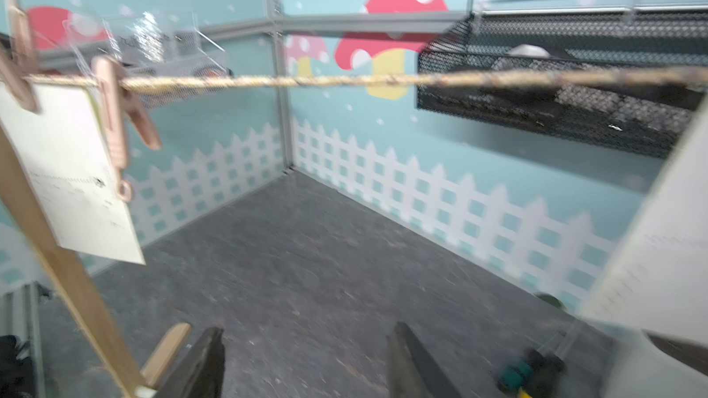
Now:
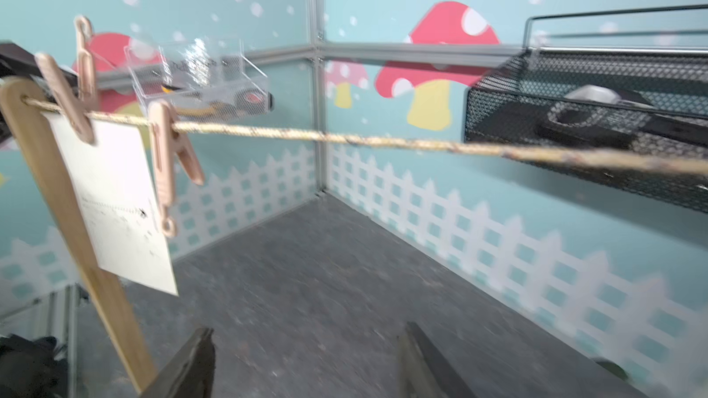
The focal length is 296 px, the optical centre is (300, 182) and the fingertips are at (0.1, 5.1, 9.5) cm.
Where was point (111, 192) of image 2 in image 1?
[63, 163]
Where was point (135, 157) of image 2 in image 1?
[84, 122]
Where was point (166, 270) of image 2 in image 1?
[130, 240]
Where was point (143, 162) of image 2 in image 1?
[94, 127]
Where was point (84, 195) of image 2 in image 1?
[33, 169]
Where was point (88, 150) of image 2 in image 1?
[32, 118]
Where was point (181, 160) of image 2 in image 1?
[134, 122]
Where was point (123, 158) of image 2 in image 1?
[72, 124]
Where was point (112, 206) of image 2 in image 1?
[66, 178]
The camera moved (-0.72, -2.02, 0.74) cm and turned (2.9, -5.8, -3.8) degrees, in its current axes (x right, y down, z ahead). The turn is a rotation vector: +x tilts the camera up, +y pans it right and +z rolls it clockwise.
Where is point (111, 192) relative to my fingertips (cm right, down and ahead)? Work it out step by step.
Match in image 1: (63, 163)
Lens distortion: small, but non-square pixels can throw off triangulation
Depth ~ 24.7 cm
Right of the camera = (x - centre x) * depth / focal length = (111 - 300) * 24.7 / 296 = -15.8 cm
Down from the camera = (y - centre y) * depth / focal length = (192 - 182) * 24.7 / 296 = 0.8 cm
Offset = (right, down, depth) - fingertips = (-15.8, 0.8, 24.7) - (0.1, 5.1, 9.5) = (-15.9, -4.3, 15.2) cm
Between the fingers? no
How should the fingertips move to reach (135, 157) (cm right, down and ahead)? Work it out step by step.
Match in image 1: (84, 122)
Lens distortion: small, but non-square pixels can throw off triangulation
Depth ~ 22.1 cm
Right of the camera ~ -12.3 cm
Down from the camera ~ -1.7 cm
Offset = (right, down, depth) - fingertips = (-12.3, -1.7, 22.1) - (0.1, 5.1, 9.5) = (-12.4, -6.8, 12.6) cm
Between the fingers? no
